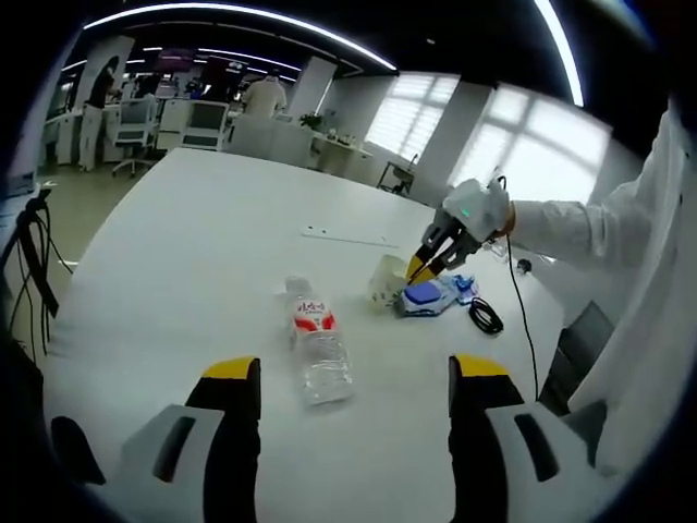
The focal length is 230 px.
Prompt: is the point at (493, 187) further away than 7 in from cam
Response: Yes

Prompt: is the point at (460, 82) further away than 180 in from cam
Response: No

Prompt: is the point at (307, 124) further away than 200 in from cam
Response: No

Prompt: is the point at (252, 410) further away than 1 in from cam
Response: Yes

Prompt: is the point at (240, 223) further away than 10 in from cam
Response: Yes

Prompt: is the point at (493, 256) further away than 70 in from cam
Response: No

